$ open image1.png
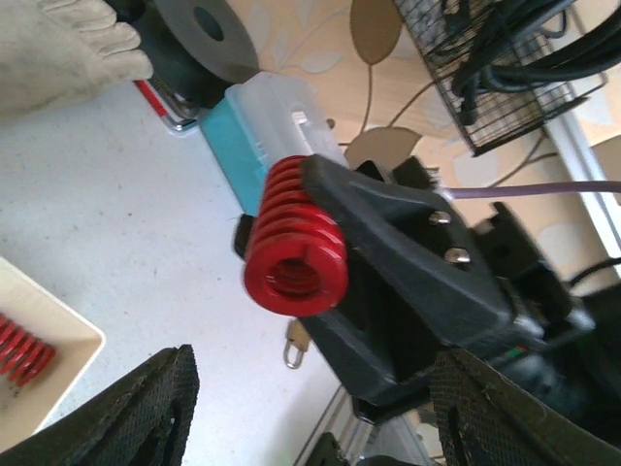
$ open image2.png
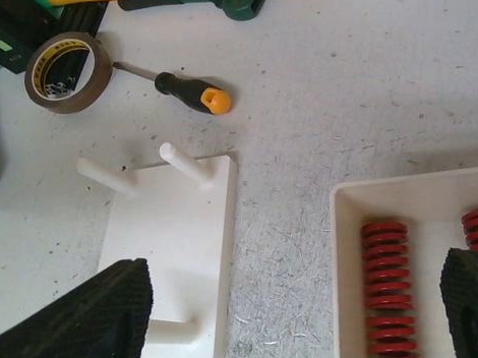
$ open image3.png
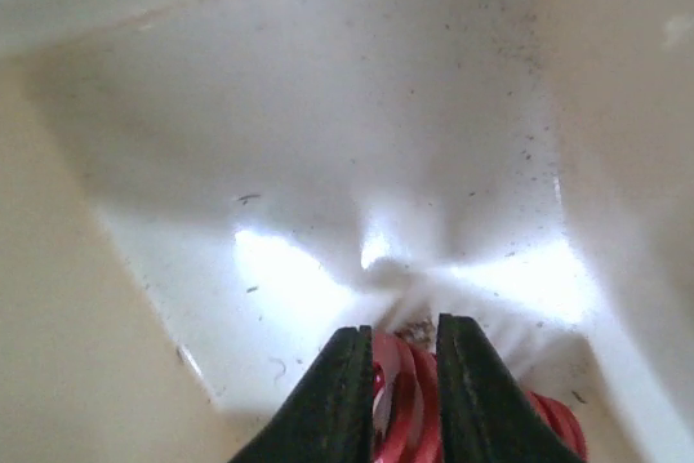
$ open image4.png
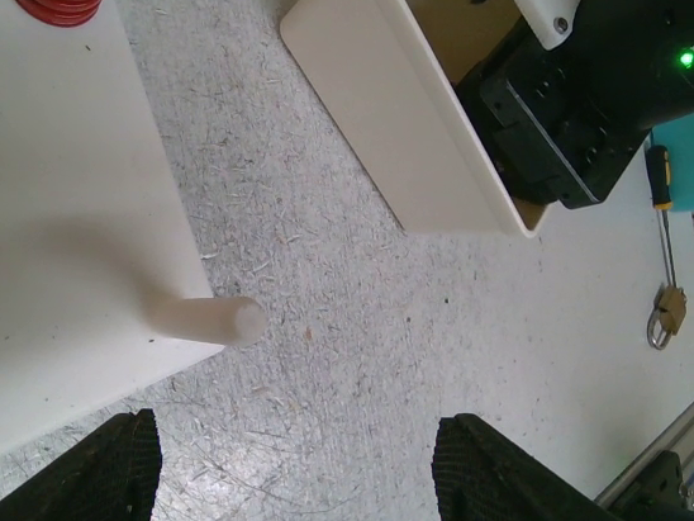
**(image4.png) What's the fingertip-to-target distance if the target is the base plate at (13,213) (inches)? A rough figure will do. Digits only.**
5

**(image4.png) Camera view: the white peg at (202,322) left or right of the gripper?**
left

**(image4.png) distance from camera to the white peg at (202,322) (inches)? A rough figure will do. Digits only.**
5

